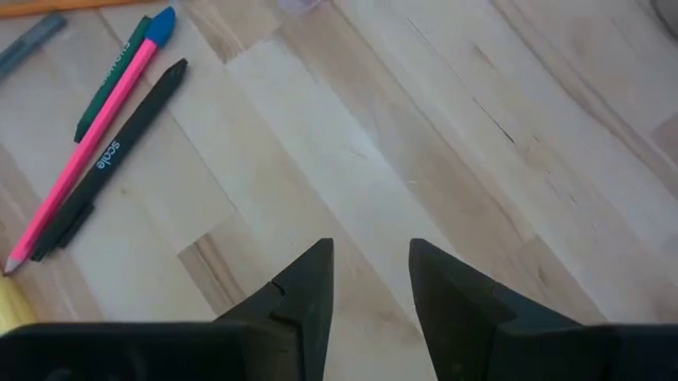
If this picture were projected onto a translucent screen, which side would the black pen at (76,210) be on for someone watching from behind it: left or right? right
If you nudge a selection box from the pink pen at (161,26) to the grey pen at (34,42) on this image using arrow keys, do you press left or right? left
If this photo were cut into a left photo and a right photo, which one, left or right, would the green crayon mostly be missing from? right
